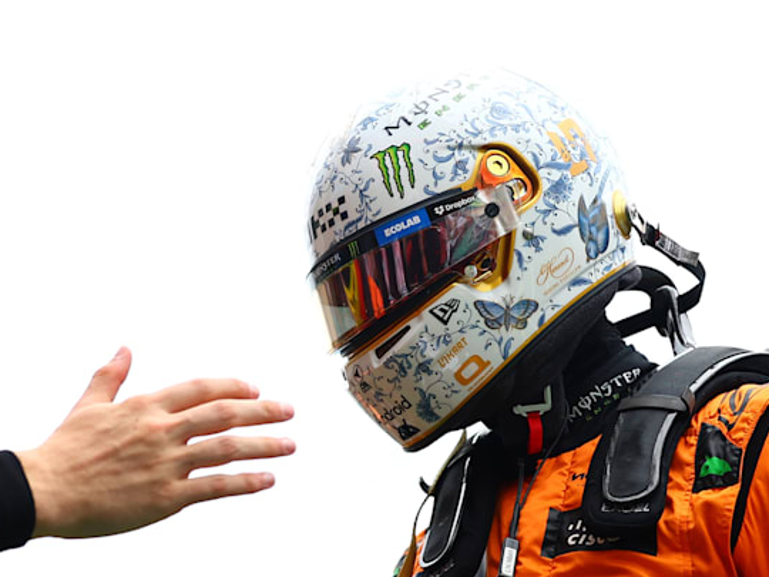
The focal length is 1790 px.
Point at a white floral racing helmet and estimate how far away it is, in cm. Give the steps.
Position in the image: (462, 245)
Edges: (393, 438), (529, 81)
Apparent span = √((529 − 393)² + (438 − 81)²) = 382 px
True span ≈ 30.8 cm
Distance from the camera = focal length × true span ÷ apparent span = 1790 × 30.8 ÷ 382 = 144.3 cm
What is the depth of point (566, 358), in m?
1.40
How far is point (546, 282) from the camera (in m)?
1.42
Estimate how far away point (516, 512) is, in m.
1.34
